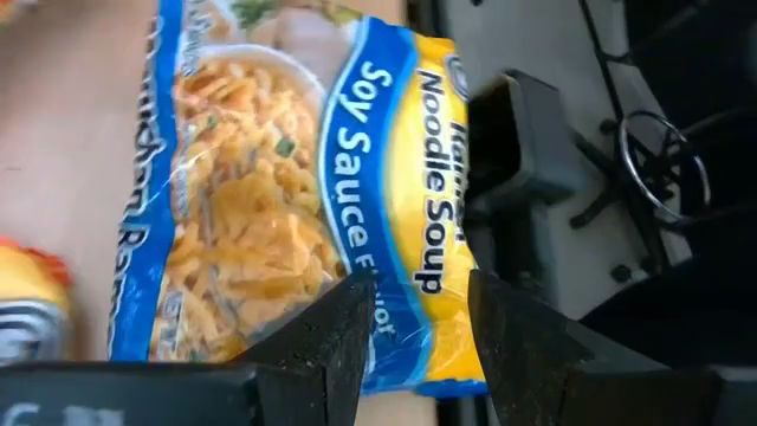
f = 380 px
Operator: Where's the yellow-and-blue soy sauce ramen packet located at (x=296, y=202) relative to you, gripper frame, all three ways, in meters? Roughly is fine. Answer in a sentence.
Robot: The three-part move needed to put the fingertips on the yellow-and-blue soy sauce ramen packet located at (x=296, y=202) is 0.04 meters to the left, 0.02 meters up and 0.01 meters forward.
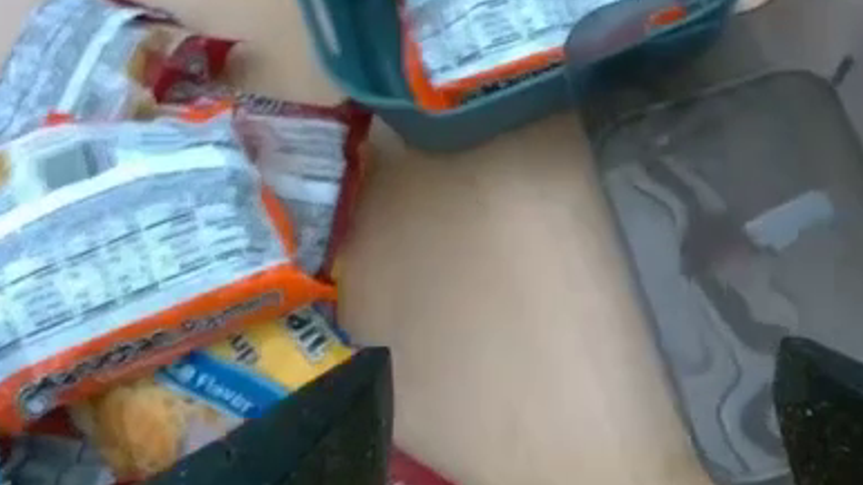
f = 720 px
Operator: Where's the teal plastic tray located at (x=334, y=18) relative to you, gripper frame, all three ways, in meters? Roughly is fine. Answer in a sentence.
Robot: The three-part move needed to put the fingertips on the teal plastic tray located at (x=334, y=18) is 0.10 meters to the left, 0.05 meters up and 0.26 meters forward.
